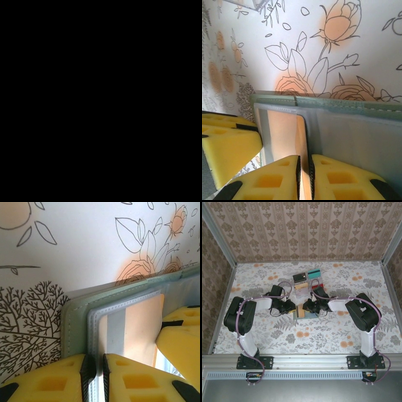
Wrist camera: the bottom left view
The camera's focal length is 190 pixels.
How big is the sideways gap from the hand to the orange-yellow card at (142, 326), and which way? I need it in m.
Right: 0.028 m.
What's the along-axis gap between the gripper tips and the orange-yellow card at (142, 326)? I need it in m.
0.020 m.
